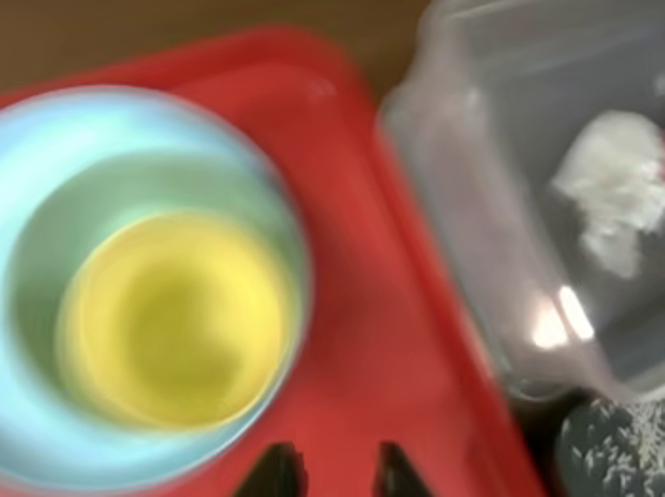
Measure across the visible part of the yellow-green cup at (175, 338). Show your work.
Actual size ≈ 7.6 cm
Opposite edges: (175, 213), (175, 431)
Size in the image = 431 - 213 = 218 px
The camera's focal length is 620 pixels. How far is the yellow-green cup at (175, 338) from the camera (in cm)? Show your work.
Depth = focal length × actual size / size in the image = 620 × 7.6 / 218 = 21.6 cm
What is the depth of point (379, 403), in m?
0.312
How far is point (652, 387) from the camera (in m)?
0.236
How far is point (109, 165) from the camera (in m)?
0.255
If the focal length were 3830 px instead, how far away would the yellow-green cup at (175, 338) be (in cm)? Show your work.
Depth = focal length × actual size / size in the image = 3830 × 7.6 / 218 = 133.5 cm
